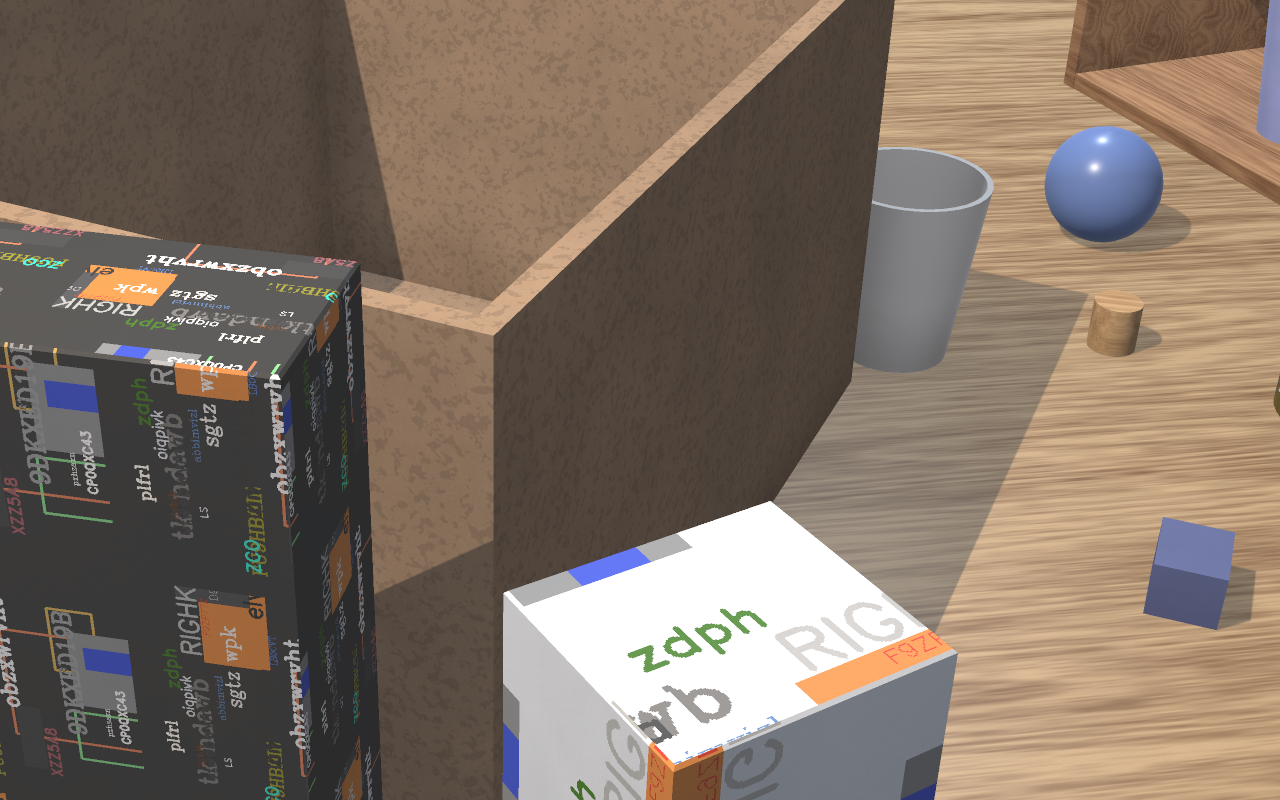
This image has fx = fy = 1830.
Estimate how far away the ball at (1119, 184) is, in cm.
101.5
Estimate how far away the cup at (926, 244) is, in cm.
93.6
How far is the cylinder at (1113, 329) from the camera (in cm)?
95.7
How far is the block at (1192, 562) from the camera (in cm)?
80.3
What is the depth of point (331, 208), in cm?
97.8
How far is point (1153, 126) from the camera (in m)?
1.217
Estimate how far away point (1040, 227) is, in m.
1.082
